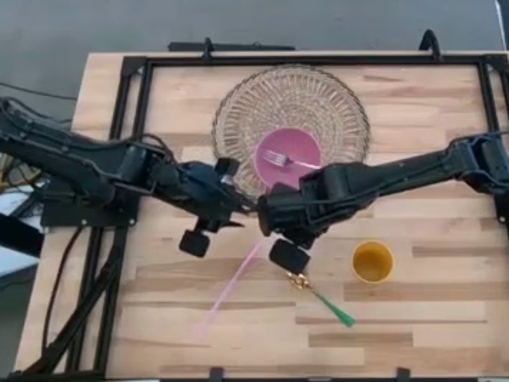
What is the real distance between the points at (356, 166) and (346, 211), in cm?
6.6
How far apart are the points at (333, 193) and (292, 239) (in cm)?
18.8
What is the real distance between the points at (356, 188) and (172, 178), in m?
0.27
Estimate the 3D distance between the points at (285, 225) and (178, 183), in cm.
17.2
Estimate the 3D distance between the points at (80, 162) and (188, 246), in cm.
21.6
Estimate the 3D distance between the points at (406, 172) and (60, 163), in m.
0.64
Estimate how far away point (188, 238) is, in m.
0.76
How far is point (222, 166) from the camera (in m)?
0.79
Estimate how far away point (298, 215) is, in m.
0.68
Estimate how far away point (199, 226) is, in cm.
77.7
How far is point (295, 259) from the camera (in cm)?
76.4
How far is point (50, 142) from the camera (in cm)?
69.9
